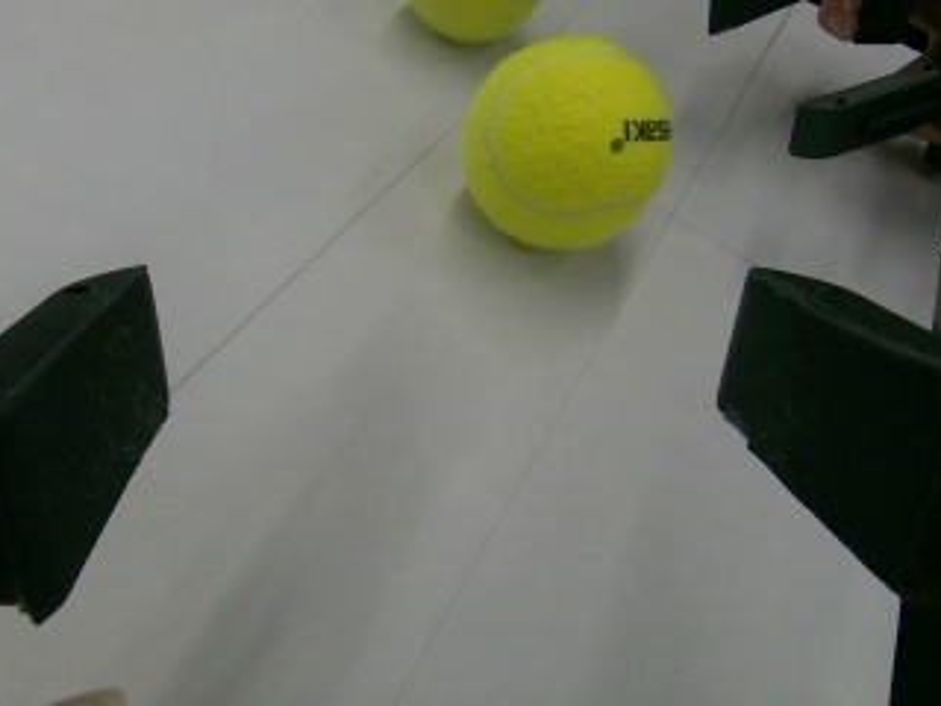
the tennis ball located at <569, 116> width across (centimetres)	6.0
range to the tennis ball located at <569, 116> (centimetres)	17.9
